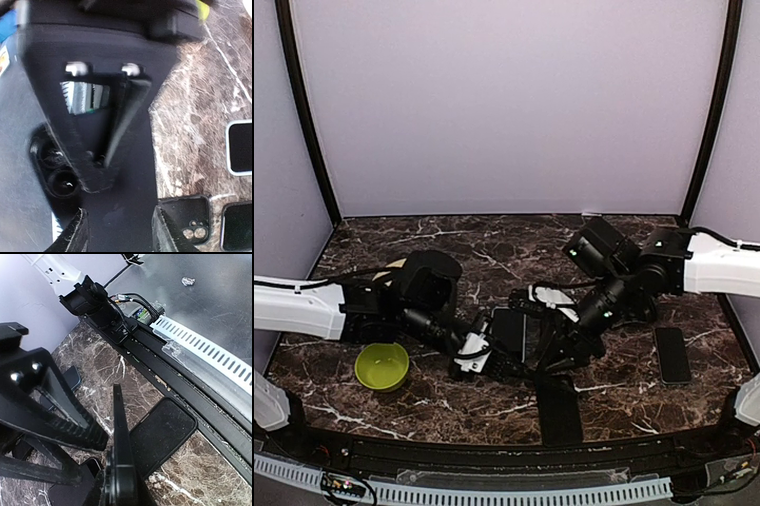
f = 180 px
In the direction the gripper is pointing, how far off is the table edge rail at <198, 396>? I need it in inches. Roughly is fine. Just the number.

6

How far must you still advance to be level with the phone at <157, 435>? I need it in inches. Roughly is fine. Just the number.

6

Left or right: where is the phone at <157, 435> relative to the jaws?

right

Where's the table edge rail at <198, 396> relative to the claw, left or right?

right

